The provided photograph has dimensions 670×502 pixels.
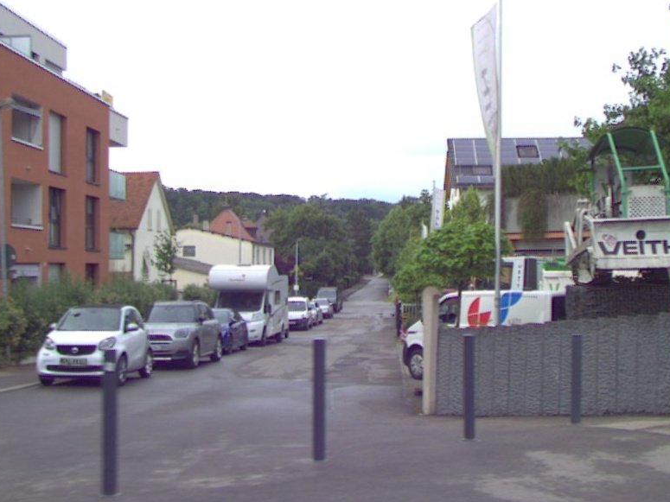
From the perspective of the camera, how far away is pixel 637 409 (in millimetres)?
9963

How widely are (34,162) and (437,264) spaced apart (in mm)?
20805

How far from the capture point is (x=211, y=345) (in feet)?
73.6

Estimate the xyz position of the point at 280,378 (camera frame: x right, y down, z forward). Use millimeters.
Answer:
(-1182, 2616, 18287)

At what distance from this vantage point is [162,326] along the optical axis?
20.6 m

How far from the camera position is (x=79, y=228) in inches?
1404

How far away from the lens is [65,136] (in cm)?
3424

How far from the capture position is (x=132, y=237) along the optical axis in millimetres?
50193

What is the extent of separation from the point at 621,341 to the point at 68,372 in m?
10.4

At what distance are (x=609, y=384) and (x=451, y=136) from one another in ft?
204

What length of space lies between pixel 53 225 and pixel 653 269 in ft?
87.0

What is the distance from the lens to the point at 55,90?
33.1 meters

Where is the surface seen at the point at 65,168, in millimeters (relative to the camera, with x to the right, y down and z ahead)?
(-10914, -3168, 34215)

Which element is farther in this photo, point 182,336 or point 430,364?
point 182,336

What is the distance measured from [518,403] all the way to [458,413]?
1.01 metres

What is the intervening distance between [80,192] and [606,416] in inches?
1175

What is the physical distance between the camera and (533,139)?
229 ft

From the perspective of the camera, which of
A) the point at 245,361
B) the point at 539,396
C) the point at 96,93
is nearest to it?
the point at 539,396

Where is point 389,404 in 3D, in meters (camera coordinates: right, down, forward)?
(0.86, 2.39, 13.80)

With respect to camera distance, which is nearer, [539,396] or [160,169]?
[539,396]

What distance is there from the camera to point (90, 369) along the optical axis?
53.3 feet

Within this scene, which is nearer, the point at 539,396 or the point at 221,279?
the point at 539,396

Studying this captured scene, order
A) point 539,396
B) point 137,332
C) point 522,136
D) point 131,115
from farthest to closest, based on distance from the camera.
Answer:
point 522,136 → point 131,115 → point 137,332 → point 539,396
